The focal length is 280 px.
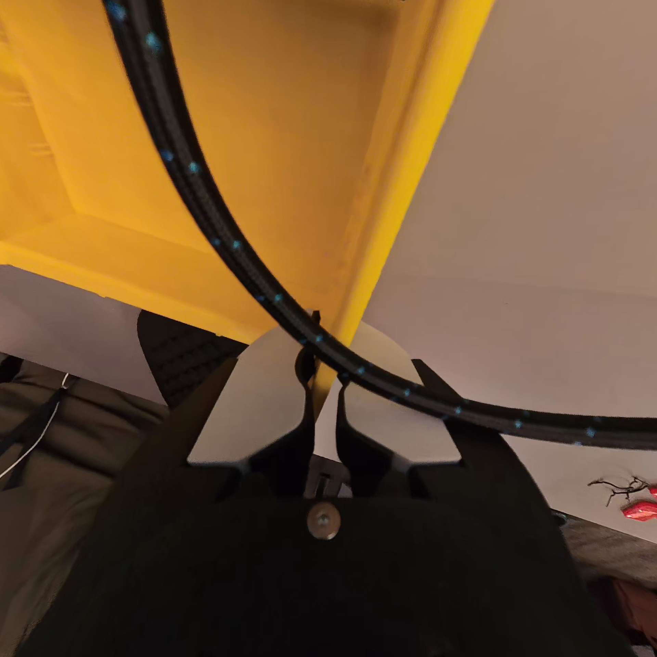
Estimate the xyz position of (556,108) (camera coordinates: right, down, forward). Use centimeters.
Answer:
(8.9, -8.6, 10.8)

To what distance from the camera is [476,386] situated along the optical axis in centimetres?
20.9

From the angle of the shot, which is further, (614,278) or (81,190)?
(81,190)

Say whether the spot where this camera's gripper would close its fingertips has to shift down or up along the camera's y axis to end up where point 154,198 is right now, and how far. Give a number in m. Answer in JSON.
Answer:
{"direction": "up", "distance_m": 0.071}

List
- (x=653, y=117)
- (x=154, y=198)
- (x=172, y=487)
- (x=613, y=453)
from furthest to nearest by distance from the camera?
(x=613, y=453) → (x=154, y=198) → (x=653, y=117) → (x=172, y=487)

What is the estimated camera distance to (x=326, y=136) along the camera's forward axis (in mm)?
127

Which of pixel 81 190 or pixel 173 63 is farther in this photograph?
pixel 81 190

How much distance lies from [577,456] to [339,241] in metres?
0.320

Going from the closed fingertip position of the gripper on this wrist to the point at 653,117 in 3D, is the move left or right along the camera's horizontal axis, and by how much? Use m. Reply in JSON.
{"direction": "right", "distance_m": 0.123}

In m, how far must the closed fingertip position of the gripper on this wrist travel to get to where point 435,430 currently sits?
0.086

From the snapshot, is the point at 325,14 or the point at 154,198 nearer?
the point at 325,14

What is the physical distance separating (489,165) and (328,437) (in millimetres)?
276

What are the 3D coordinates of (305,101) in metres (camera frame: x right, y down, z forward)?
(-0.010, -0.100, 0.121)

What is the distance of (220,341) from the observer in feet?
0.705

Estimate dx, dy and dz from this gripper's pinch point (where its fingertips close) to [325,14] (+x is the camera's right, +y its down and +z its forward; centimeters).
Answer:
(0.0, -11.2, -4.1)

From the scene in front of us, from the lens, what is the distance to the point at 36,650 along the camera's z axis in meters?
0.040

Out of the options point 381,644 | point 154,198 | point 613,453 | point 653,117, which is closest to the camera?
point 381,644

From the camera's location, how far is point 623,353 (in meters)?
0.165

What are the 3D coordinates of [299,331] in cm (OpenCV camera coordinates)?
(-0.7, 0.1, 6.4)

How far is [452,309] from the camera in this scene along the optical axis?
0.569ft

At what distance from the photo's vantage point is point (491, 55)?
0.103 m

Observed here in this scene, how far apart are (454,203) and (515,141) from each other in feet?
0.102

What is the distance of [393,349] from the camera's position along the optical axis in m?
0.101

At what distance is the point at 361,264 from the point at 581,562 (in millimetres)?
3072

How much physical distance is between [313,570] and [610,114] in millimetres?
174

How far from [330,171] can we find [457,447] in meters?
0.130

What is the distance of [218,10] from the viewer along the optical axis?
109 mm
